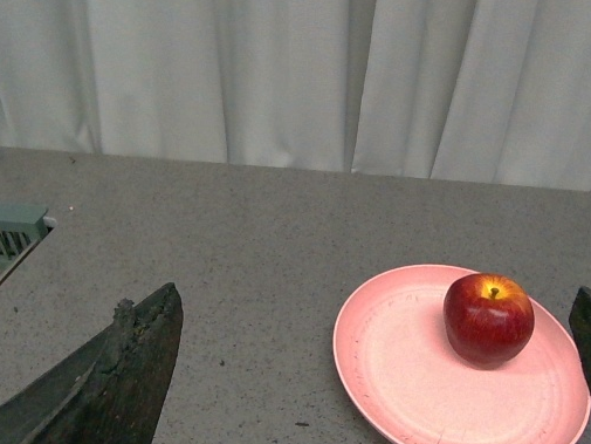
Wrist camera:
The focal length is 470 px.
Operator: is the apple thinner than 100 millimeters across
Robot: Yes.
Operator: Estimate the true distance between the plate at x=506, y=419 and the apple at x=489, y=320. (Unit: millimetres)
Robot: 83
